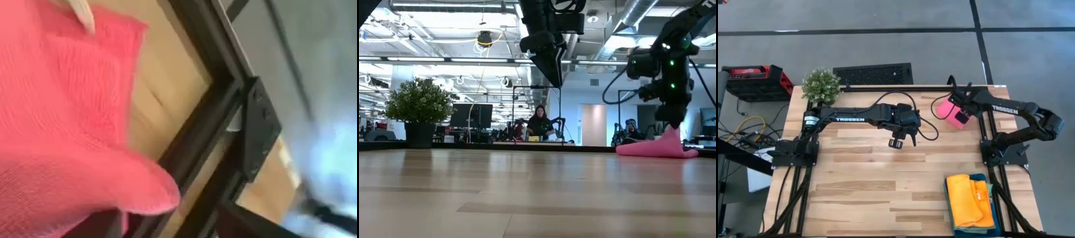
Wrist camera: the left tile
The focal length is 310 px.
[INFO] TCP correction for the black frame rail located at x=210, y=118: Right by 3.9 centimeters / up by 0.3 centimeters
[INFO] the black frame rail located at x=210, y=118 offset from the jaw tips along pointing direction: 12.6 centimeters
